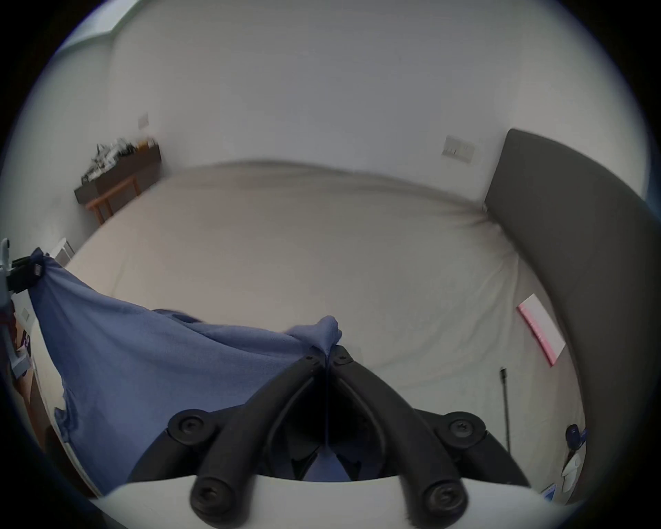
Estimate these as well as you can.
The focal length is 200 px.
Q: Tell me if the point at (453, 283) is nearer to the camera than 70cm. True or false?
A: True
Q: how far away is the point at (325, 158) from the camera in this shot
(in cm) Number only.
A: 94.1
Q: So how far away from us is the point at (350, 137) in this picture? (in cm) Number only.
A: 84.4
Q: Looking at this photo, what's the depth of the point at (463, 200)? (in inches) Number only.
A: 34.1
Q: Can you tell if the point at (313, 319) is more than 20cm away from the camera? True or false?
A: True
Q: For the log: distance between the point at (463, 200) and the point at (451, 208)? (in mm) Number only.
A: 225
